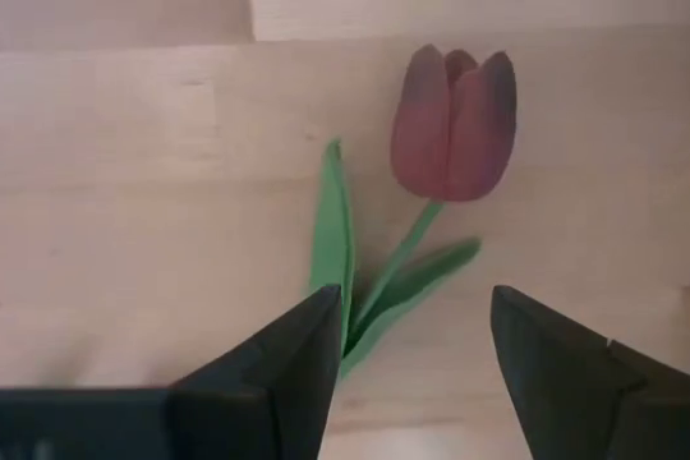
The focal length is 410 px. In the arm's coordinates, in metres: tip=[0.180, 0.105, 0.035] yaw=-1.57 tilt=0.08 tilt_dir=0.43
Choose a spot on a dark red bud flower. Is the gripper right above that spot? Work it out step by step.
Dark red bud flower: at (452, 122)
Where the gripper would land: (412, 243)
Offset right in the picture ≈ 0.009 m
Offset up in the picture ≈ 0.044 m
Picture right, in the arm's axes = (cos(yaw), sin(yaw)) = (cos(-1.57), sin(-1.57)) = (0.001, -1.000)
Picture up, in the arm's axes = (-sin(yaw), cos(yaw)) = (1.000, 0.001)
Move = offset right × picture right + offset up × picture up = 0.009 × (0.001, -1.000) + 0.044 × (1.000, 0.001) = (0.044, -0.009) m
Target = tip + move = (0.180, 0.105) + (0.044, -0.009) = (0.224, 0.096) m
Length of the move = √(0.044² + (-0.009)²) = 0.045 m
Lined up (within 0.02 m)? 0.045 ≥ 0.02, so no
